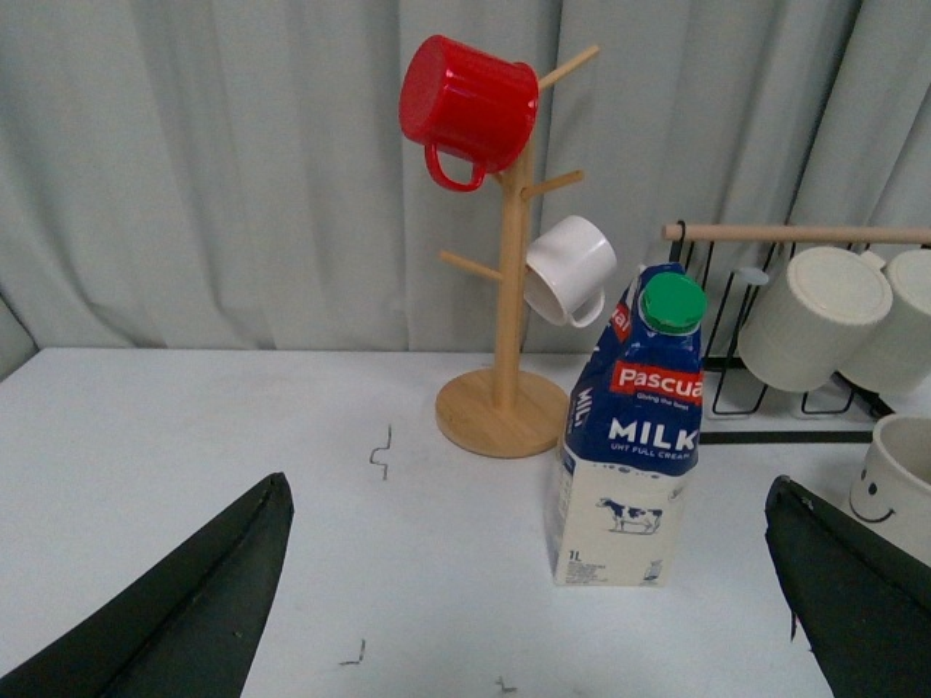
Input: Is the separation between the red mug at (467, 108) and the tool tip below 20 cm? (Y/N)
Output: N
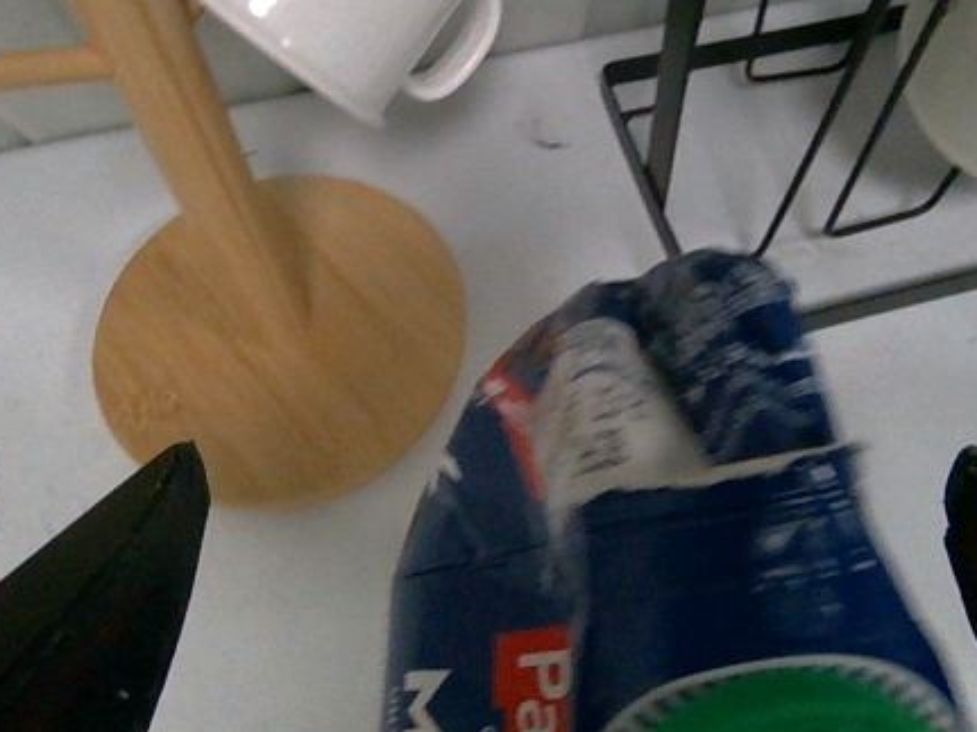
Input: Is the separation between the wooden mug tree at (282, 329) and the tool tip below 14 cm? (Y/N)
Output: N
